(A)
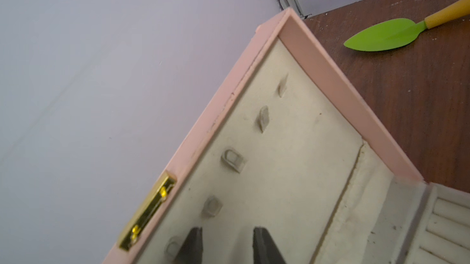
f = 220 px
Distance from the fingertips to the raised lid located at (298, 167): 0.069 metres.
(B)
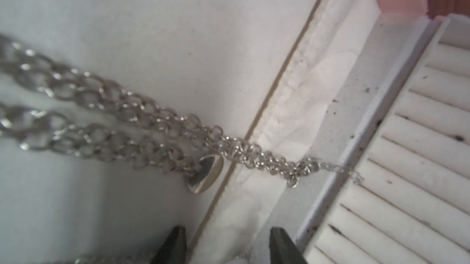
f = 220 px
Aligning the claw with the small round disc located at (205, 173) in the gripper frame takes 0.008 metres left and 0.021 metres up.
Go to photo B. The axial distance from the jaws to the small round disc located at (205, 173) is 0.008 metres.
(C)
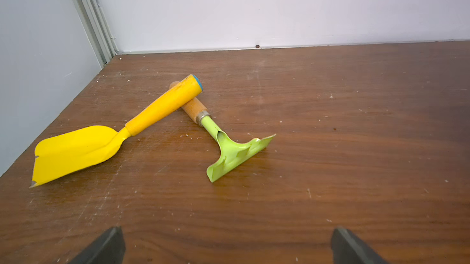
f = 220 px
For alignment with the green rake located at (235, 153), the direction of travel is right.
